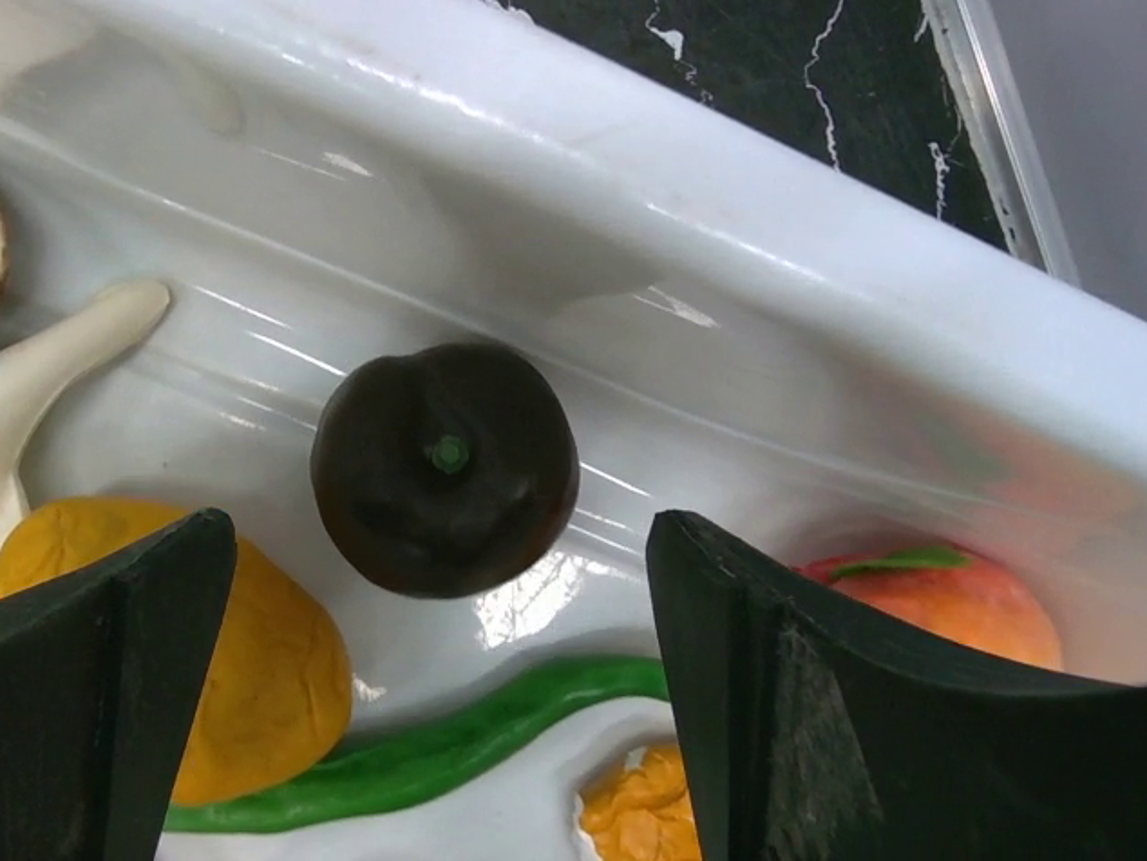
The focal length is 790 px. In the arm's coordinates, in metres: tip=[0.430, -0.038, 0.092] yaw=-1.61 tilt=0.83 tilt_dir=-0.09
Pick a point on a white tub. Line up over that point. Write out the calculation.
White tub: at (659, 268)
Where the gripper would land: (436, 516)
Error right in the picture ≈ 0.023 m
Error up in the picture ≈ 0.039 m
Picture right, in the arm's axes = (cos(yaw), sin(yaw)) = (cos(-1.61), sin(-1.61)) = (-0.039, -0.999)
Picture up, in the arm's axes = (-sin(yaw), cos(yaw)) = (0.999, -0.039)
Move = error right · picture right + error up · picture up = 0.023 · (-0.039, -0.999) + 0.039 · (0.999, -0.039) = (0.038, -0.024) m
Goal = tip + move = (0.430, -0.038) + (0.038, -0.024) = (0.468, -0.062) m
Length of the move = √(0.038² + (-0.024)²) = 0.045 m
Lined up before the move (within 0.02 m)? 0.045 ≥ 0.02, so no
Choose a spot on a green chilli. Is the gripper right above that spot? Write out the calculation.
Green chilli: at (382, 775)
Where the gripper would land: (436, 516)
Error right in the picture ≈ -0.013 m
Error up in the picture ≈ -0.078 m
Picture right, in the arm's axes = (cos(yaw), sin(yaw)) = (cos(-1.61), sin(-1.61)) = (-0.039, -0.999)
Picture up, in the arm's axes = (-sin(yaw), cos(yaw)) = (0.999, -0.039)
Move = error right · picture right + error up · picture up = -0.013 · (-0.039, -0.999) + (-0.078) · (0.999, -0.039) = (-0.077, 0.016) m
Goal = tip + move = (0.430, -0.038) + (-0.077, 0.016) = (0.353, -0.022) m
Length of the move = √((-0.077)² + 0.016²) = 0.079 m
Lined up (within 0.02 m)? 0.079 ≥ 0.02, so no
